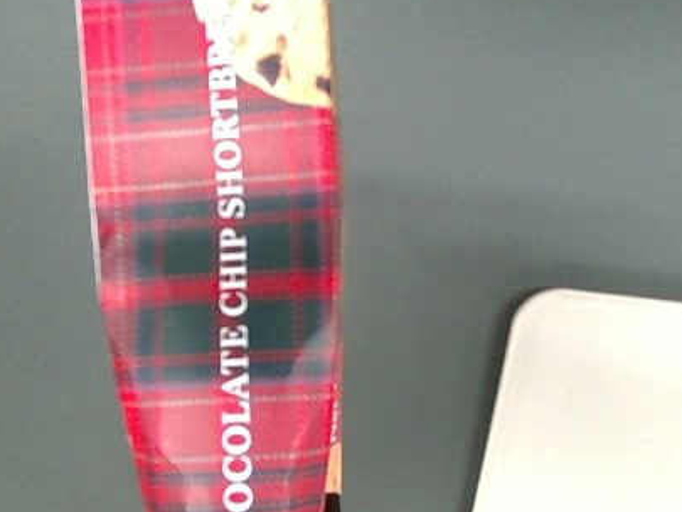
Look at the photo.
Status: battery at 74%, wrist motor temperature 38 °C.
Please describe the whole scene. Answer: A red tartan package of chocolate chip shortbread stands out on the left, with its white lettering running sideways up the pack and part of a cookie pictured near the top. Behind it is a plain grey-green surface. A white object with a rounded corner is partly visible at the lower right.
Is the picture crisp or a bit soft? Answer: The picture is a bit soft and grainy, though the large lettering can still be read.
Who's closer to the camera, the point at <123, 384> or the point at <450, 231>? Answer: The point at <123, 384>.
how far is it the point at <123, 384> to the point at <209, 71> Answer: 4.4 cm.
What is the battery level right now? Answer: The battery is at 74%.
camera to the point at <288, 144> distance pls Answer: 8.8 cm.
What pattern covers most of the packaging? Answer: A tartan plaid pattern
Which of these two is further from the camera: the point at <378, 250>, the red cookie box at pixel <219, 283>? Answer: The point at <378, 250>.
